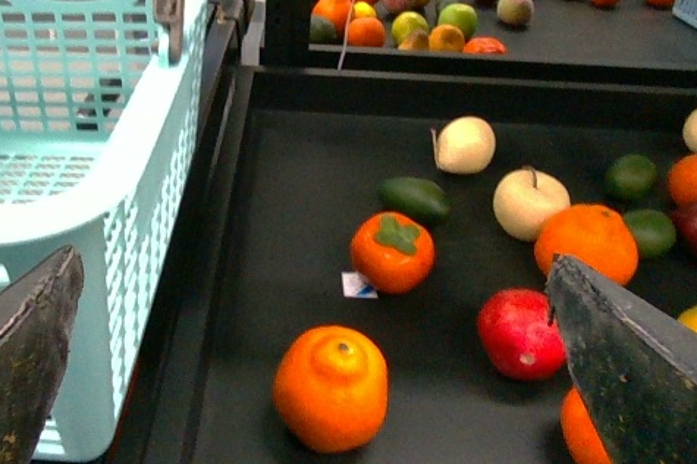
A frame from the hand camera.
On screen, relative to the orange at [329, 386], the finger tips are higher.
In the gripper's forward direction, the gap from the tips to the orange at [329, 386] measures 22.5 cm.
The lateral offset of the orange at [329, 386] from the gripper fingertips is 4.4 cm to the right.
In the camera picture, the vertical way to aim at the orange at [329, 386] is down.
